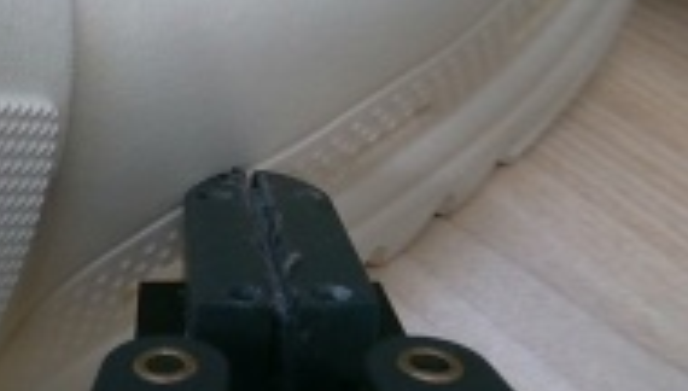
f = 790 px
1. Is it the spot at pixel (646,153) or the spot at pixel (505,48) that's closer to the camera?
Comparing the spot at pixel (646,153) with the spot at pixel (505,48), the nearer to the camera is the spot at pixel (505,48).
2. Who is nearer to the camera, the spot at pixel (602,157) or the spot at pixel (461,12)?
Of the spot at pixel (602,157) and the spot at pixel (461,12), the lower depth value goes to the spot at pixel (461,12).
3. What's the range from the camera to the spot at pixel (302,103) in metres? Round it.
The camera sees the spot at pixel (302,103) at a depth of 0.09 metres.
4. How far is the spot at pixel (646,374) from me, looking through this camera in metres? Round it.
In this image, the depth of the spot at pixel (646,374) is roughly 0.13 metres.
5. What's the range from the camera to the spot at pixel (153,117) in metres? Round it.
Relative to the camera, the spot at pixel (153,117) sits at a depth of 0.09 metres.
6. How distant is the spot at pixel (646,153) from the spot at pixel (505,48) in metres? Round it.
The distance of the spot at pixel (505,48) from the spot at pixel (646,153) is about 0.04 metres.
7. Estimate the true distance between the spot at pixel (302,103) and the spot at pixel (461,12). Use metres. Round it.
From the spot at pixel (302,103) to the spot at pixel (461,12) it is 0.04 metres.
